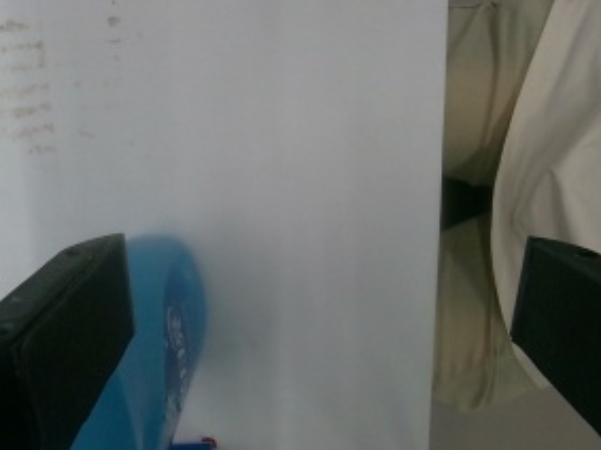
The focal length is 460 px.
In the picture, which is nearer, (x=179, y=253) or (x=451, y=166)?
(x=179, y=253)

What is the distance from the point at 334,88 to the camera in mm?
251

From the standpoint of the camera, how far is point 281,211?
0.858ft

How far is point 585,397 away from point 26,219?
0.265 meters

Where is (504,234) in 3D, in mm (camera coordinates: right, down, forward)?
(176, 8, 409)

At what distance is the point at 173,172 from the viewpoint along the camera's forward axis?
0.252 meters

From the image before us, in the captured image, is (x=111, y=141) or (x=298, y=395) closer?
(x=111, y=141)

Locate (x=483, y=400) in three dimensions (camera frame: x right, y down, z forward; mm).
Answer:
(180, 173, 463)

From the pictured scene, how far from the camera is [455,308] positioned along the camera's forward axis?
1.451 ft

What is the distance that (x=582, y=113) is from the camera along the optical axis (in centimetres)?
37.4

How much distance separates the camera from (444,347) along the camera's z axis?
17.50 inches

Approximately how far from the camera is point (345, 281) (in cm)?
27.3

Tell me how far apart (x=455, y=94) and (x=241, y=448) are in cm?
32.8

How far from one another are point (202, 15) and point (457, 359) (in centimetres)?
37.5

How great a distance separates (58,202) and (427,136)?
8.23 inches

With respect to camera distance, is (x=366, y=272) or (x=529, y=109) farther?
(x=529, y=109)

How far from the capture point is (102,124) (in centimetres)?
24.4

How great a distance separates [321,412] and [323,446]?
24 mm

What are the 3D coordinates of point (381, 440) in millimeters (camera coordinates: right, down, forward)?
(51, 137, 296)

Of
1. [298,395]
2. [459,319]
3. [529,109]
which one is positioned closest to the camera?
[298,395]

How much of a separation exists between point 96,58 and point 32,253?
115 millimetres

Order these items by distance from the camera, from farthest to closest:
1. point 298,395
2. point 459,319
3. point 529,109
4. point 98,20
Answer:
point 459,319 > point 529,109 > point 298,395 > point 98,20

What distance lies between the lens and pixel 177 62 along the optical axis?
0.241 metres
